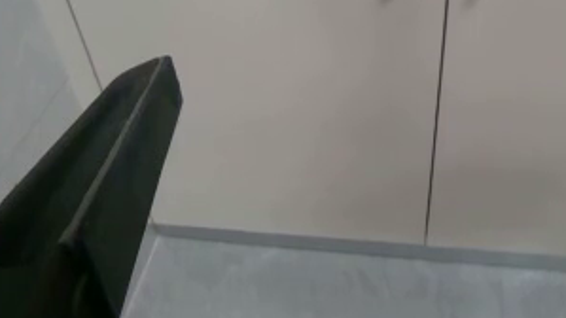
**Is it the cupboard doors at pixel (460, 19) or point (371, 101) that's closer to the camera?**
The cupboard doors at pixel (460, 19)

**What is the distance between the camera and point (538, 226) in cm?**
78.9cm

**Am I right that point (42, 91) is closer to the camera than point (307, 313), or not? Yes or no?**
Yes

**depth from camera for point (224, 163)
I need it in cm.**
80.7cm

**Quick one: depth of point (549, 248) in cm?**
81.8cm

**Distance of point (298, 212) from the lens in cm?**
85.7cm

